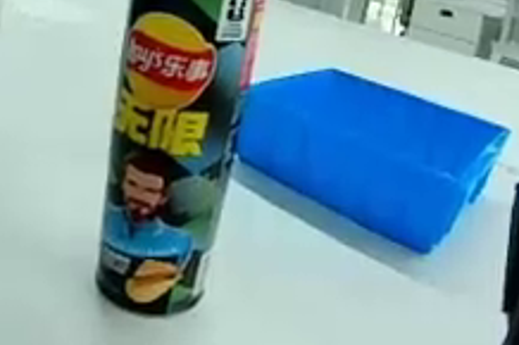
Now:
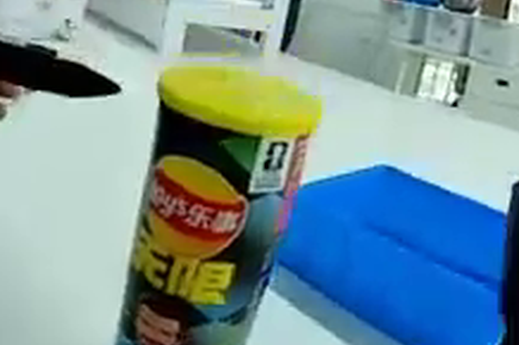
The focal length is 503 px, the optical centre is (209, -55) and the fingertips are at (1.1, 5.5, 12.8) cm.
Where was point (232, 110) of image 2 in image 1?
out of view
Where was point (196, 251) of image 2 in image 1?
[173, 101]
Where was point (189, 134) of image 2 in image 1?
out of view
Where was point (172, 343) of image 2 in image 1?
[157, 201]
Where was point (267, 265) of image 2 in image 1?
[236, 120]
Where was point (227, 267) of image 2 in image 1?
[201, 116]
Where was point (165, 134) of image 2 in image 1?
out of view
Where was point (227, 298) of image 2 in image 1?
[203, 149]
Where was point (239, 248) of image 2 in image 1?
[210, 97]
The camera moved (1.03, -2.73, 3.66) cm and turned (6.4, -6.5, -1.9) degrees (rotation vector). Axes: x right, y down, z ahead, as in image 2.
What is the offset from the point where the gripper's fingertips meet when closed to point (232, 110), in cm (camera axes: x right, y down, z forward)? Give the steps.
Same point in image 1: out of view, so can't triangulate
Depth by eye: about 17.4 cm
Right of the camera: about 0.8 cm
Down from the camera: about 6.0 cm
From the fingertips = (right, down, depth) - fingertips = (0.8, 6.0, 17.4) - (1.1, 5.5, 12.8) = (-0.3, 0.5, 4.6) cm
Between the fingers? no
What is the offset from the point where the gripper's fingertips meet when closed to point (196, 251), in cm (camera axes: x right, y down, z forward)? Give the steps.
Same point in image 1: (173, 101)
Lens distortion: too large to triangulate
Depth by eye: about 17.1 cm
Right of the camera: about -0.5 cm
Down from the camera: about 12.0 cm
From the fingertips = (right, down, depth) - fingertips = (-0.5, 12.0, 17.1) - (1.1, 5.5, 12.8) = (-1.6, 6.5, 4.3) cm
Between the fingers? no
